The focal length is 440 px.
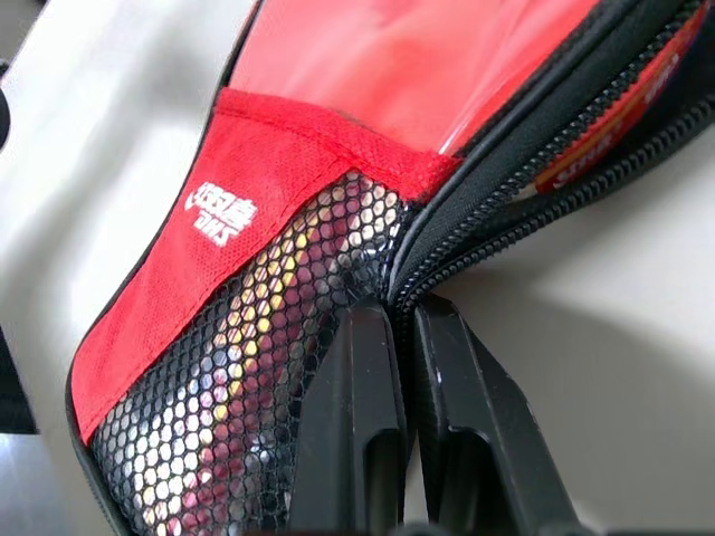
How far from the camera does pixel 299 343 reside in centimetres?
9.9

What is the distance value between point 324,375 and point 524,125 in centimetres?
5.3

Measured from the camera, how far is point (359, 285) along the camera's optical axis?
0.095m

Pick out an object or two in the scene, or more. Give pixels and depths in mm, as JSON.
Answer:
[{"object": "red lettered strip", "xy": [597, 145], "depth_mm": 81}]

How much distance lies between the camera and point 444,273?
3.49 inches

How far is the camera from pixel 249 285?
0.110 meters

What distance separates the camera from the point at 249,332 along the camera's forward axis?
10.5 centimetres

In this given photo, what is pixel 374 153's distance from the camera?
100 mm

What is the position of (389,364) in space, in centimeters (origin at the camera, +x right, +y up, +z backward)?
(0.6, -1.5, -6.9)

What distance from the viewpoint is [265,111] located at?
4.83 inches

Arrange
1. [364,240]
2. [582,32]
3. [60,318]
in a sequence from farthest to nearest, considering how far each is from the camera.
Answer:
1. [60,318]
2. [364,240]
3. [582,32]

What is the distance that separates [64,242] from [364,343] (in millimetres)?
251

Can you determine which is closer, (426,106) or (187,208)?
(426,106)

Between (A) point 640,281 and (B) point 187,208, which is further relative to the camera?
(B) point 187,208

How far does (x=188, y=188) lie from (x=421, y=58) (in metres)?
0.083

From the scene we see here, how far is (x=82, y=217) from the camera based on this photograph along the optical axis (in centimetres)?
25.5

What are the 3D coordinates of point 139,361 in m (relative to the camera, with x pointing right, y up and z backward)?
(-0.061, -0.027, -0.126)

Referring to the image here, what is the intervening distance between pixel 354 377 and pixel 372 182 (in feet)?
0.153
